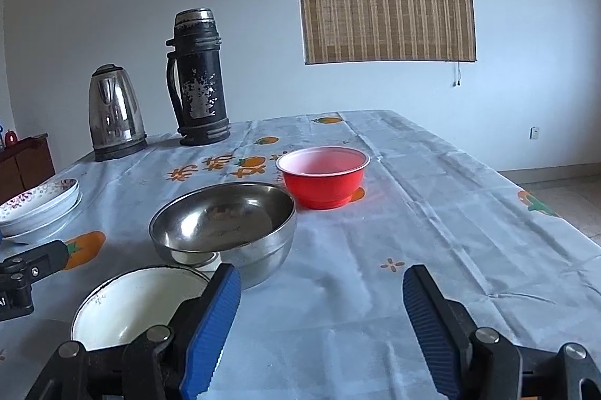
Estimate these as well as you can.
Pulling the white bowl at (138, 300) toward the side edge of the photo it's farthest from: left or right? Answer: Right.
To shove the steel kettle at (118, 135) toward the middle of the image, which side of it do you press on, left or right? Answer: Left.
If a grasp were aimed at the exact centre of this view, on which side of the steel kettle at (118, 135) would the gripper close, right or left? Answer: Right.
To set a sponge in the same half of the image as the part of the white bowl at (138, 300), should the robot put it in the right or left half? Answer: Left.
